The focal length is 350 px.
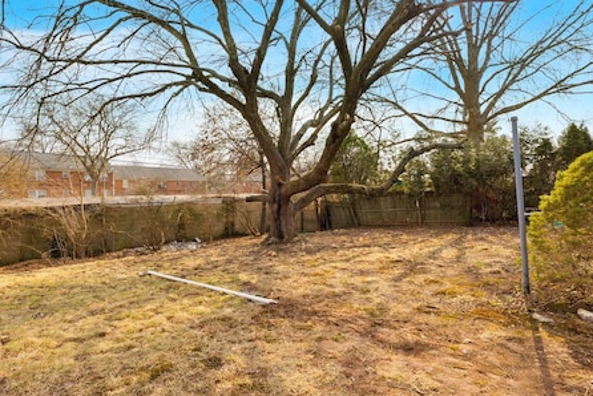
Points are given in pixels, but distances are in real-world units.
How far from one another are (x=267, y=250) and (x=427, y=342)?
5064 millimetres

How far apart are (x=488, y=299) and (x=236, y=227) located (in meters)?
8.21

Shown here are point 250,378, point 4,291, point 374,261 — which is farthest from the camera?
point 374,261

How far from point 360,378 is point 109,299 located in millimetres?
3107

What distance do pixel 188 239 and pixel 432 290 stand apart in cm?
720

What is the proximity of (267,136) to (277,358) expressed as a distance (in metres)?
5.90

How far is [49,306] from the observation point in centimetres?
372

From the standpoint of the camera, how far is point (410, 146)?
1252 cm

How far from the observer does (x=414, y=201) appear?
1189 cm

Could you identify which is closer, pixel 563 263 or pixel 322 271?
pixel 563 263

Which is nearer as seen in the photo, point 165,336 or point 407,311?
point 165,336

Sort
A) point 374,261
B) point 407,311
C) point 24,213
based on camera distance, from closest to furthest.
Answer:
point 407,311 < point 374,261 < point 24,213

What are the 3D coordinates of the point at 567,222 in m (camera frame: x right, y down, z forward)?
(2.40, 0.22, 3.31)

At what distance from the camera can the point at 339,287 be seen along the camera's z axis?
4.31 m

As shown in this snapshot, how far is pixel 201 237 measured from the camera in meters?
9.89

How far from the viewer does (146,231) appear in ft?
29.1

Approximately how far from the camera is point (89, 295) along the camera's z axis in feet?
13.5

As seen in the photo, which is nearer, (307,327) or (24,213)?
(307,327)

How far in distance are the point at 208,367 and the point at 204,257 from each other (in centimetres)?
485

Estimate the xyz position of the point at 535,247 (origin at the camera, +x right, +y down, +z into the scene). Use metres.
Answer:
(2.27, 0.48, 3.53)

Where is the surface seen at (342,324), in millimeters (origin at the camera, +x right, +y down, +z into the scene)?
(377, 1079, 3043)

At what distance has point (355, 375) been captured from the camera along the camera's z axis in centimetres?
216

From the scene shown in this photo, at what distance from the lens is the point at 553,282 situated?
3615mm
